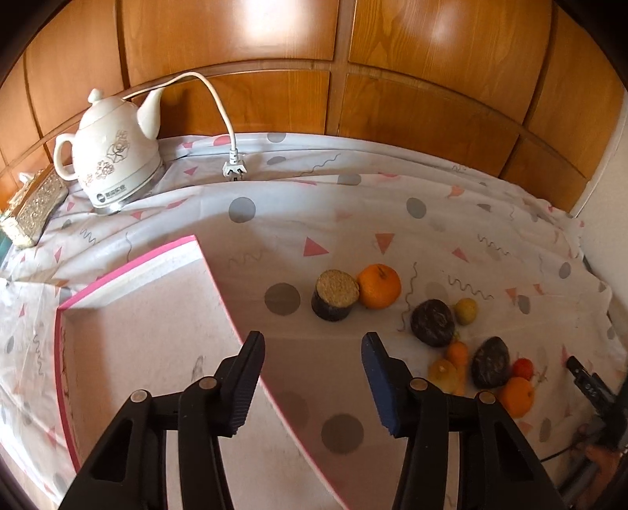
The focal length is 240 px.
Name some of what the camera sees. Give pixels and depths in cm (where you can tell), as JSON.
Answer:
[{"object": "pink-rimmed tray", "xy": [133, 263], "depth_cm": 18.2}, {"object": "orange", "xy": [516, 396]}, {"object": "ornate tissue box", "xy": [31, 204]}, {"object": "white teapot", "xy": [114, 161]}, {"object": "dark fruit", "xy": [432, 322], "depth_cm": 18.2}]

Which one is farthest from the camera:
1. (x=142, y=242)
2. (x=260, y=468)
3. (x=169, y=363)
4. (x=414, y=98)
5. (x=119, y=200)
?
(x=414, y=98)

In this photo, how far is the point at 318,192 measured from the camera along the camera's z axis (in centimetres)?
27.0

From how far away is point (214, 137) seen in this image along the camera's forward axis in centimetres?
33.6

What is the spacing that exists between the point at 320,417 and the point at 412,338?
10.3 cm

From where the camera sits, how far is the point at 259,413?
0.473ft

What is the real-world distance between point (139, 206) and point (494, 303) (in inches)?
18.49

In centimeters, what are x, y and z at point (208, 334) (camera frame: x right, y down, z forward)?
(-8.3, 4.9, 17.6)

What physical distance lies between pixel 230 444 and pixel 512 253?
42.5 centimetres

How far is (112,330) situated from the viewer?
0.543ft

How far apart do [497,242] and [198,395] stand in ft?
1.314

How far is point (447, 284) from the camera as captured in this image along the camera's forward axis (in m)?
0.234

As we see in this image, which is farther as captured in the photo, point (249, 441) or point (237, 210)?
point (237, 210)

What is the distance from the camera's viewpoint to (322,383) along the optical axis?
16.4cm

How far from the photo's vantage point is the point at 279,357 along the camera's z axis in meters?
0.173

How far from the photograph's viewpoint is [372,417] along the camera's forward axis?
0.151 metres

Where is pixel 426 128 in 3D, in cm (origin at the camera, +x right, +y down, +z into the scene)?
(19.9, -25.3, 33.1)
